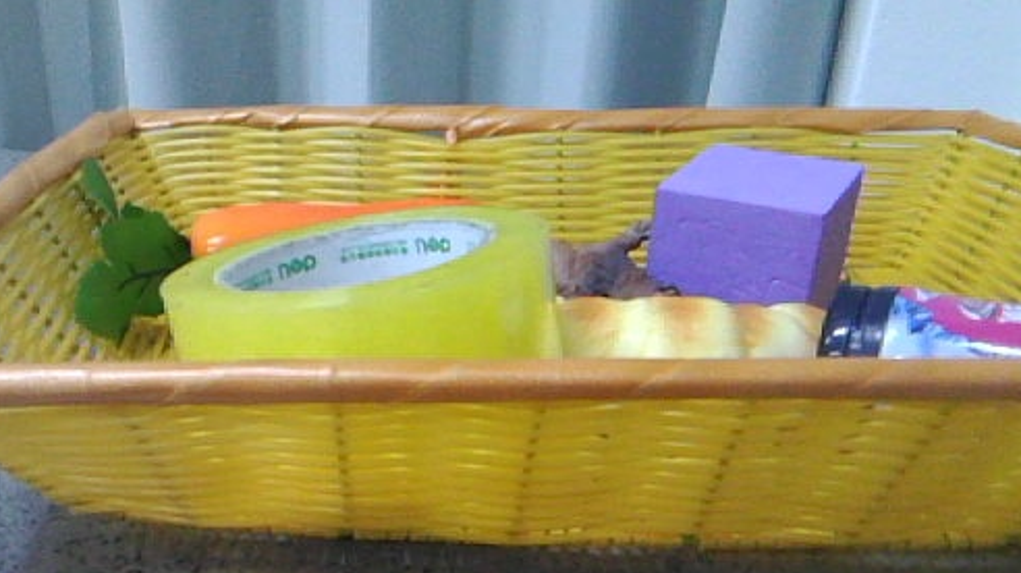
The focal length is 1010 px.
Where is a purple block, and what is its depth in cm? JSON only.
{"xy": [756, 216], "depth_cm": 35.9}
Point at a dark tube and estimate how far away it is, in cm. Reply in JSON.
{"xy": [970, 322], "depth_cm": 28.9}
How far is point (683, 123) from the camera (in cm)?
45.7
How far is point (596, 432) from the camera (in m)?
0.228
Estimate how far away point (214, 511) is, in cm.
25.9
